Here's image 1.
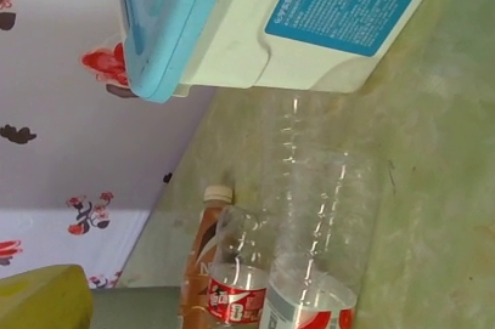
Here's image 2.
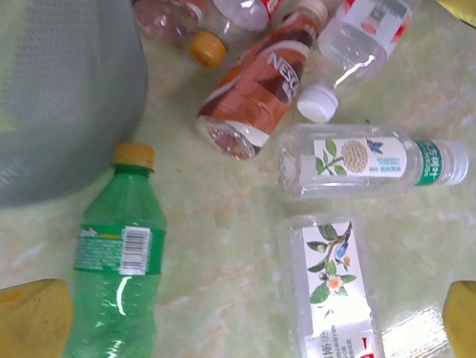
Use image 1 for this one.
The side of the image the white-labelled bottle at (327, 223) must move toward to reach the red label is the left.
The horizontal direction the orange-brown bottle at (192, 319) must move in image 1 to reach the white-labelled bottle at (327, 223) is right.
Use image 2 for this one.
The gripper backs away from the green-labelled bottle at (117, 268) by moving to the right.
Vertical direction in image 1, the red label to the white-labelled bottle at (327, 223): up.
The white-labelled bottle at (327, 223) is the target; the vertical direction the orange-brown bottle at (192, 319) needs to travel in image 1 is up.
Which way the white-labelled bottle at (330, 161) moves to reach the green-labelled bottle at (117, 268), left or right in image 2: left.
